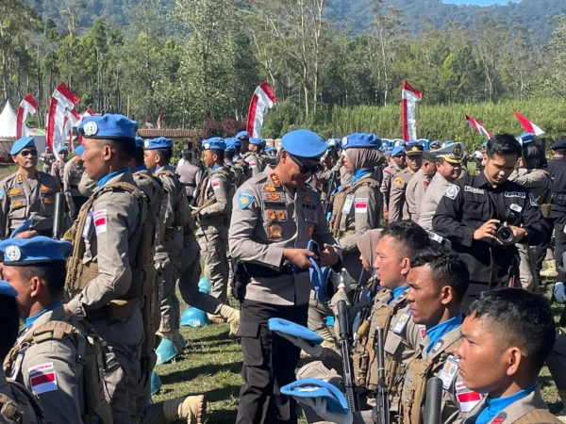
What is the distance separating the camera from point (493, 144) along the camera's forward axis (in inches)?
215

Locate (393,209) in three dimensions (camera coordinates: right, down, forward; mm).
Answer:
(1707, -36, 11367)

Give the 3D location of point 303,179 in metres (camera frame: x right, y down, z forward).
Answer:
(0.13, -0.21, 4.86)

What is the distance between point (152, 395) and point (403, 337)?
333 cm

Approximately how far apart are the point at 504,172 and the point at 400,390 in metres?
2.44

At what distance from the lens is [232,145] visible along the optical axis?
13.8m

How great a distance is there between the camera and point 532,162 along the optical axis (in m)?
9.47

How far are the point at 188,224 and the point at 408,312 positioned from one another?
4534mm

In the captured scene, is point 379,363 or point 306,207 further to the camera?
point 306,207

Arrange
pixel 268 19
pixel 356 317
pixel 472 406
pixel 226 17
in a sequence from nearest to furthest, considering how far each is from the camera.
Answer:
pixel 472 406
pixel 356 317
pixel 226 17
pixel 268 19

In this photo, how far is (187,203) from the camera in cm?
802

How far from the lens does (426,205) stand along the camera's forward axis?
6.90 meters

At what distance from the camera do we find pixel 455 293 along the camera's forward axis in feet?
12.3

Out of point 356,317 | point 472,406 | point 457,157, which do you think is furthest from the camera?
point 457,157

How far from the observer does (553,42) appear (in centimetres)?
5097

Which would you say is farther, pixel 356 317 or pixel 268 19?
pixel 268 19

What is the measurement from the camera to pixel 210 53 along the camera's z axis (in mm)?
44625

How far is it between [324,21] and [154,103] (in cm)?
2043

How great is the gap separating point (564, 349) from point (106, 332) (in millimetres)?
3040

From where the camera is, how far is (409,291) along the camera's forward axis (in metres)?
3.79

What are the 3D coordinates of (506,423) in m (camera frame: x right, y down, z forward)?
(0.73, 0.69, 2.41)

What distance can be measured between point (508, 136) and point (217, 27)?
41897 mm
